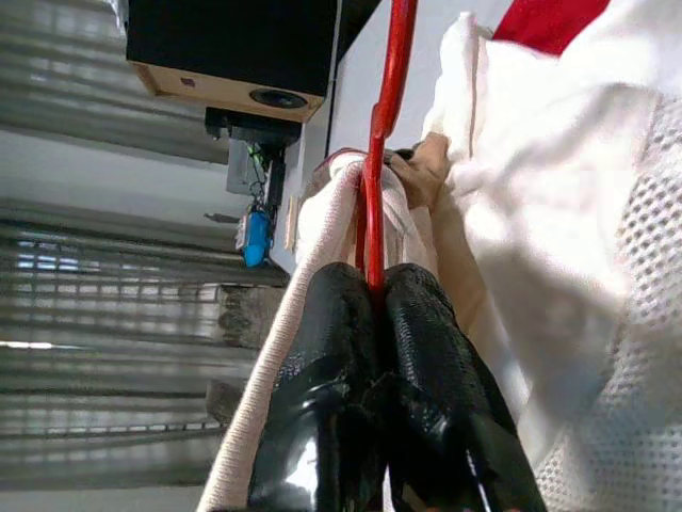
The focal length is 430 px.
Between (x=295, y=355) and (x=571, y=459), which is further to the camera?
(x=571, y=459)

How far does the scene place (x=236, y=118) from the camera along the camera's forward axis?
1086 millimetres

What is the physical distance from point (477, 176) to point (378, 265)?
0.496ft

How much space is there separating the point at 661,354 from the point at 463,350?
0.10 metres

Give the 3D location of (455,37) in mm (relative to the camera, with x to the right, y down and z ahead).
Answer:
(72, -135, 267)

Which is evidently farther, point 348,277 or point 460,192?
point 460,192

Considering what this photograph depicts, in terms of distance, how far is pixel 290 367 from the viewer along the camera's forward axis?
2.53 inches

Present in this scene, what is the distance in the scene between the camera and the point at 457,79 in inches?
10.10

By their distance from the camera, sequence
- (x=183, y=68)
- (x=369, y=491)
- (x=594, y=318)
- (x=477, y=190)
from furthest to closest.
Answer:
(x=183, y=68)
(x=477, y=190)
(x=594, y=318)
(x=369, y=491)

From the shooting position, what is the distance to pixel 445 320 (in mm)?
71

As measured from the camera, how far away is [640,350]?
0.13 meters

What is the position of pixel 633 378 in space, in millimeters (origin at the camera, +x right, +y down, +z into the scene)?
(91, 39, 133)

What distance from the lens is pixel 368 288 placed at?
84 millimetres

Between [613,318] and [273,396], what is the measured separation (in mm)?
123

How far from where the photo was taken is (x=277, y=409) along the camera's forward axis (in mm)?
61

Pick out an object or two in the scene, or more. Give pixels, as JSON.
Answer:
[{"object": "red hanger", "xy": [391, 118]}]

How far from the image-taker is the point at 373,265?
0.295ft

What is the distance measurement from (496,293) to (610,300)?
6.1cm
